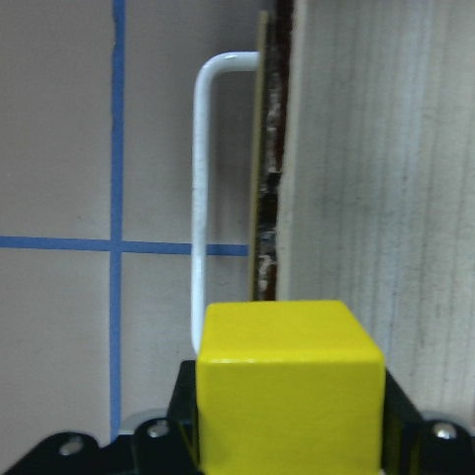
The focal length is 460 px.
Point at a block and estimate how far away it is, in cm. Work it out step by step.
Location: (291, 373)
Edge pixels: (197, 387), (383, 387)
Apparent size = 383 - 197 = 186 px
Real size ~ 4.8 cm
Distance = focal length * real size / apparent size = 460 * 4.8 / 186 = 11.9 cm
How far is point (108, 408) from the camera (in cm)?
42.2
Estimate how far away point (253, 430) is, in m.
0.119
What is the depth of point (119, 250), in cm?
39.5
